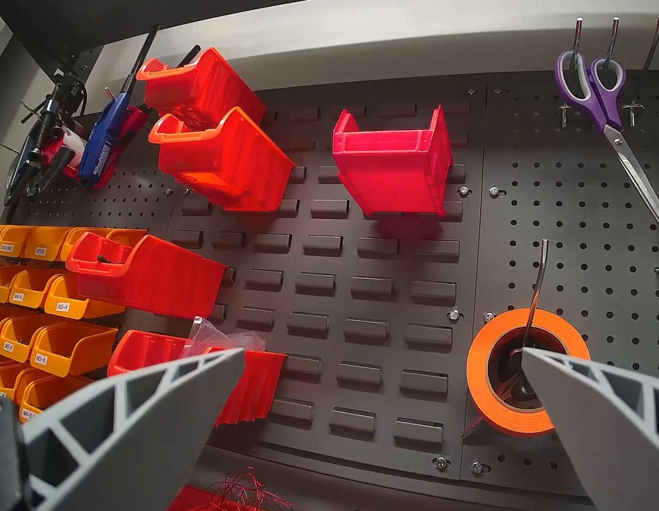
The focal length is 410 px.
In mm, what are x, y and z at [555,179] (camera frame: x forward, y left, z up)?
(441, -261, 88)

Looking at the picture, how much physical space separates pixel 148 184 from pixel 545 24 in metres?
0.736

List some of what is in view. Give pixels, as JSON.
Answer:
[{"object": "orange tape", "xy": [523, 374]}]

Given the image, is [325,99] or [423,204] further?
[325,99]

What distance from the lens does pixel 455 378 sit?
418mm

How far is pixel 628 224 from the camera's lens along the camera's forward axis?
0.394 meters

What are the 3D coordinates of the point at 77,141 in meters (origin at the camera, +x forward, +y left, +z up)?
(0.678, 0.426, 0.189)

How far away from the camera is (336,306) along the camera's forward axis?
49.5 cm

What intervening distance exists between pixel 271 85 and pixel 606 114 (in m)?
0.644

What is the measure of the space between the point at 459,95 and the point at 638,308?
1.131 feet

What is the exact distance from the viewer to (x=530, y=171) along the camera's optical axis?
45.5cm

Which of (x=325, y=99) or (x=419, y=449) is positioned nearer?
(x=419, y=449)

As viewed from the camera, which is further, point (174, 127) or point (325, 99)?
point (325, 99)

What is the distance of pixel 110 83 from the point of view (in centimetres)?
105.1

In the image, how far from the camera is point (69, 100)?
0.925 metres

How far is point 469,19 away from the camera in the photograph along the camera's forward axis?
2.296ft

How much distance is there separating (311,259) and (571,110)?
380mm

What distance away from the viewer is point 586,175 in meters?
0.429
